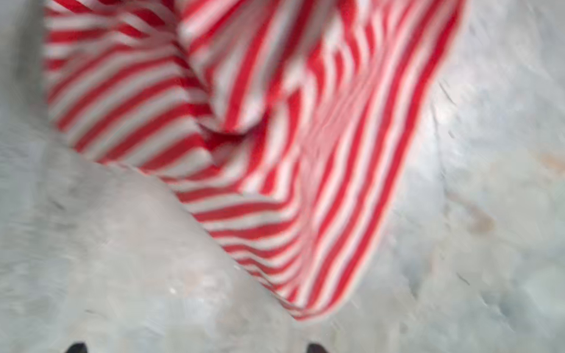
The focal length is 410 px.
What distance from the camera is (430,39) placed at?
0.614 ft

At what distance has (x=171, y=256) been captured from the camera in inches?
7.30

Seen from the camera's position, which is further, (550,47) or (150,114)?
(550,47)

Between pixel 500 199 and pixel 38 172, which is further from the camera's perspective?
pixel 500 199

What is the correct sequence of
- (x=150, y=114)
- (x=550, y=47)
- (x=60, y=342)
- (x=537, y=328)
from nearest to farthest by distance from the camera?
1. (x=150, y=114)
2. (x=60, y=342)
3. (x=550, y=47)
4. (x=537, y=328)

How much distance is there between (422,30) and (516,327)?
5.79 inches

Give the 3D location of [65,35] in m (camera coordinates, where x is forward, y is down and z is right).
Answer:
(0.145, -0.052, -0.086)

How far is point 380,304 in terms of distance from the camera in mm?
218

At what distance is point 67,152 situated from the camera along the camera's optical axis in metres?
0.162

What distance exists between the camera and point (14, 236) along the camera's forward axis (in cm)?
16.5

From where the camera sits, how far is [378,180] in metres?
0.199

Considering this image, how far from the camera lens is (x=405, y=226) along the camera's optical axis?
211mm

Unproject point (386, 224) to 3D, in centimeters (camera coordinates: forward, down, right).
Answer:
(20.8, 1.9, 4.6)

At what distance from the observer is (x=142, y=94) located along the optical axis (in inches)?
5.46

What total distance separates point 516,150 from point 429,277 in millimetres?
68

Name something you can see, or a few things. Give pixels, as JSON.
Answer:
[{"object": "cloth", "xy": [258, 56]}]

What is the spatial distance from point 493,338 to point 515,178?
0.076 metres

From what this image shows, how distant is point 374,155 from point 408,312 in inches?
3.01
